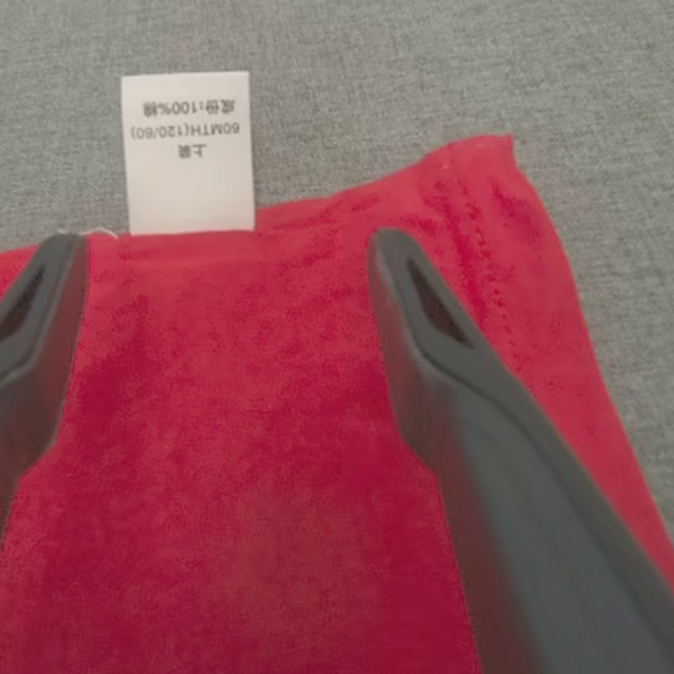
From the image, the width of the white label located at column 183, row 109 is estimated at 2.5 cm.
